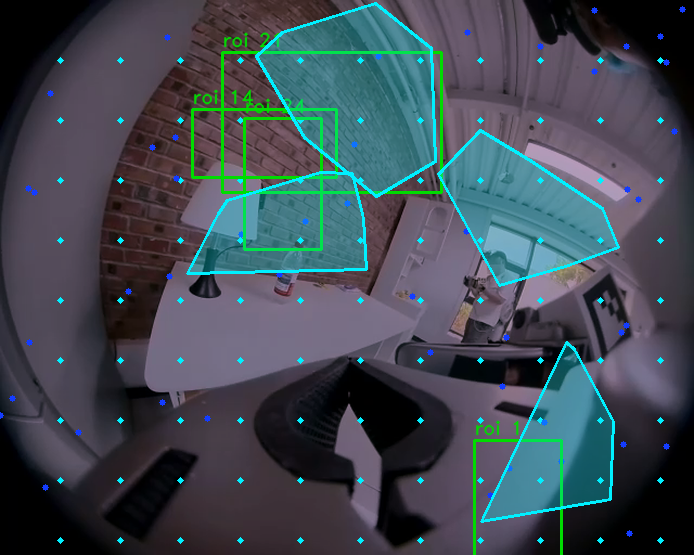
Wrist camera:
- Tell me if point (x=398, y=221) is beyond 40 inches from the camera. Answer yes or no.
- yes
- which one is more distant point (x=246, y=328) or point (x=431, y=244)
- My answer is point (x=431, y=244).
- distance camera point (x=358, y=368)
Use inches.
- Somewhere near 3.6 inches.
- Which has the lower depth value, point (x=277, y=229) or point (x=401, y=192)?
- Point (x=277, y=229) is closer to the camera.
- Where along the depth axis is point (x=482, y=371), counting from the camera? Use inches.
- Looks like 2.9 inches.
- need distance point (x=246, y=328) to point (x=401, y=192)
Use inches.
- ~78.5 inches
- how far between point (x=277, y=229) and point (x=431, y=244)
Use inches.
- It's about 59.9 inches.
